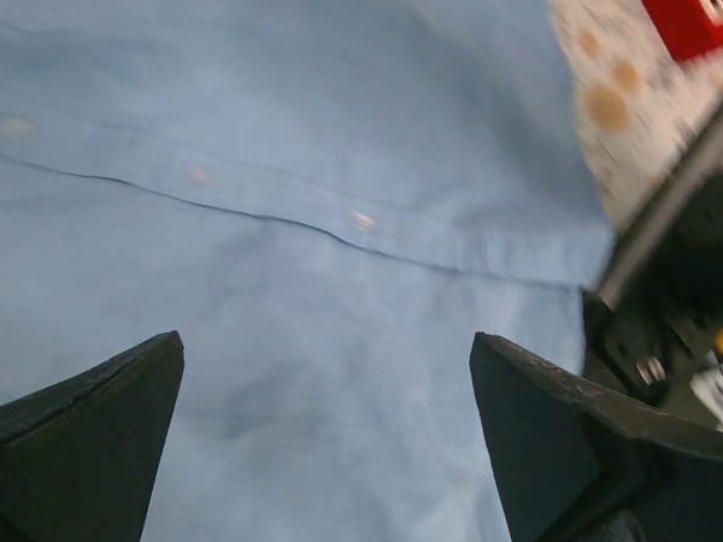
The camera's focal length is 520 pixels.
Question: the depth at the spot at column 258, row 377? Tell me briefly.
Answer: The depth is 24.2 cm.

Question: How far off is the spot at column 339, row 116 from whoever took this picture? Tell me briefly.
Answer: 29.9 cm, roughly.

Question: Which has more distance from the camera: the spot at column 123, row 447 or the spot at column 157, row 310? Tell me briefly.
Answer: The spot at column 157, row 310 lies farther out.

